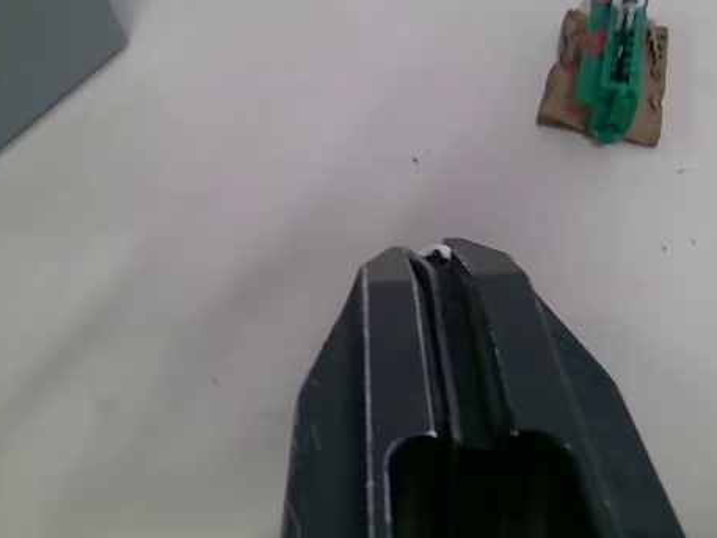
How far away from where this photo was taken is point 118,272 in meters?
0.121

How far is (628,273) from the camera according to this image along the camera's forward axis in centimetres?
11.3

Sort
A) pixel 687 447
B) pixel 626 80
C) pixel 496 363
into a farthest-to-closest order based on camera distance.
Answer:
pixel 626 80
pixel 687 447
pixel 496 363

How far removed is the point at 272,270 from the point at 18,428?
5.1 cm

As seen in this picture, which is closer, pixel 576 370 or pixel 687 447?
pixel 576 370

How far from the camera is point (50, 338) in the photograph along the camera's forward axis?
11.5 cm

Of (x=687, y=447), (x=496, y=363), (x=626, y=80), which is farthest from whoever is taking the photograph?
(x=626, y=80)

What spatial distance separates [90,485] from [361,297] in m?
0.057

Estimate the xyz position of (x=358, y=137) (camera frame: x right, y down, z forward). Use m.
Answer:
(0.000, -0.028, 0.133)

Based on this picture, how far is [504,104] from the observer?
0.445 ft

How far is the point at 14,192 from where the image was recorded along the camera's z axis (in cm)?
13.2

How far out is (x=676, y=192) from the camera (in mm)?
122

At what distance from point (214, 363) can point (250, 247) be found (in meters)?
0.024

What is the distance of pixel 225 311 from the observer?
115 mm

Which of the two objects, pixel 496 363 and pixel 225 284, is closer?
pixel 496 363

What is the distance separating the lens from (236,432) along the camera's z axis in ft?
0.339

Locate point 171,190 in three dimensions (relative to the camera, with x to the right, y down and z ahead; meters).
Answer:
(-0.039, -0.016, 0.130)

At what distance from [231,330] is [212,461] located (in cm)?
2.3

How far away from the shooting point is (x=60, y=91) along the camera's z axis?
0.487 ft

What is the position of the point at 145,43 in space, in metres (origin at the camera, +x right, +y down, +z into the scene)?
(-0.053, -0.056, 0.151)

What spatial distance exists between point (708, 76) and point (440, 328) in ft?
0.349

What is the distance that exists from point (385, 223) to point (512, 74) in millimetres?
50
